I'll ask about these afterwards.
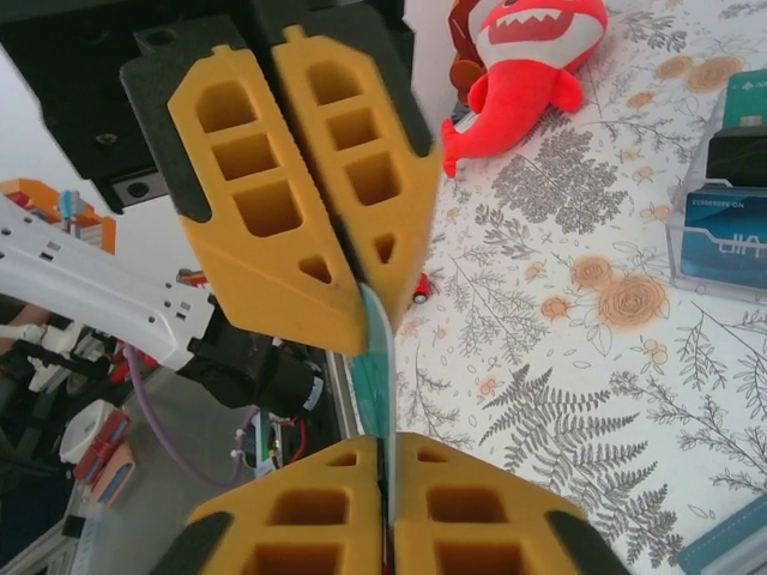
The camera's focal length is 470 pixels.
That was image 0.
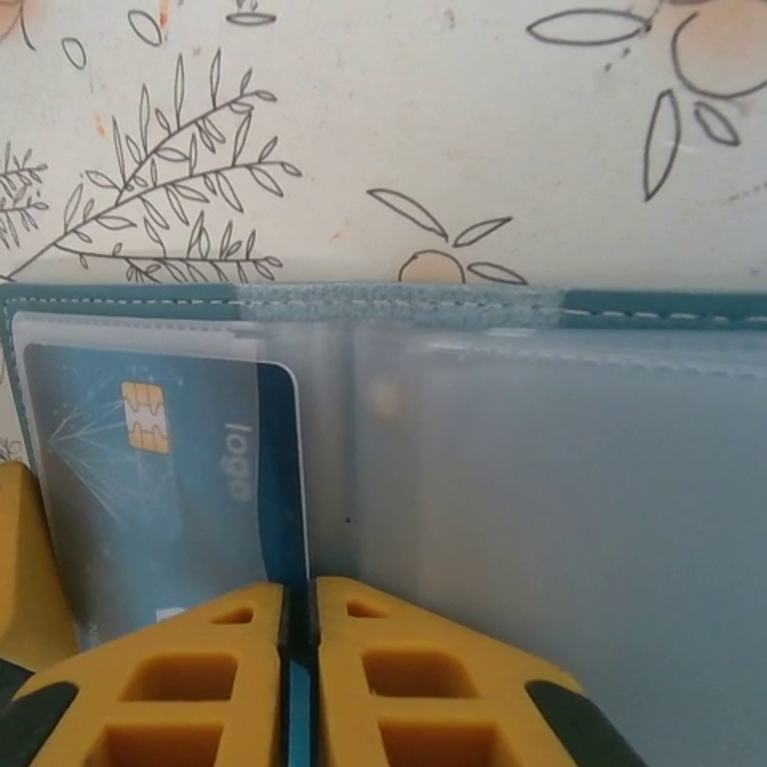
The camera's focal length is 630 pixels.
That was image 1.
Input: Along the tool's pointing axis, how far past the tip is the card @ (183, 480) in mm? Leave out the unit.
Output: 14
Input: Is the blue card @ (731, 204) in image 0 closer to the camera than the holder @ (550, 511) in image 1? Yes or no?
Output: no
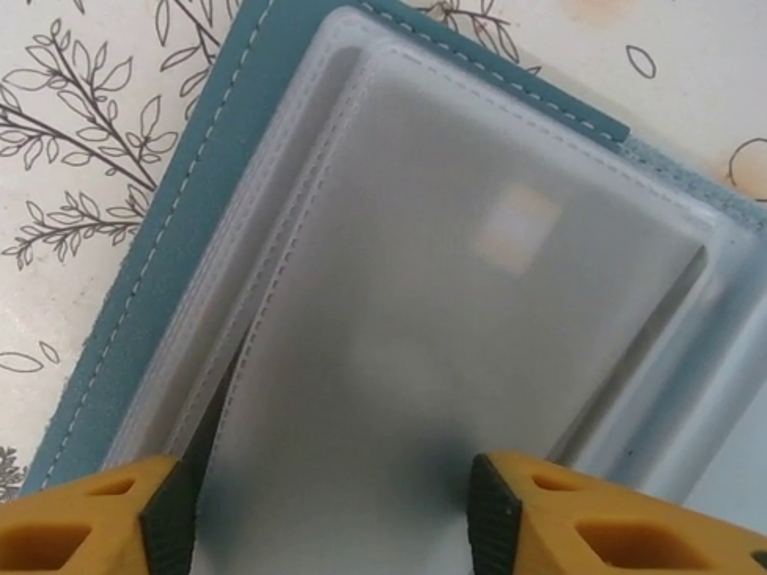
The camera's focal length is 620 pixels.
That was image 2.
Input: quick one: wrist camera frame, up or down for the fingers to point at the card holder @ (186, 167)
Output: up
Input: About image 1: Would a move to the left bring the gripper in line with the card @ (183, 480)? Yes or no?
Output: yes
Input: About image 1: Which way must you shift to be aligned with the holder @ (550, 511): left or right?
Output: right
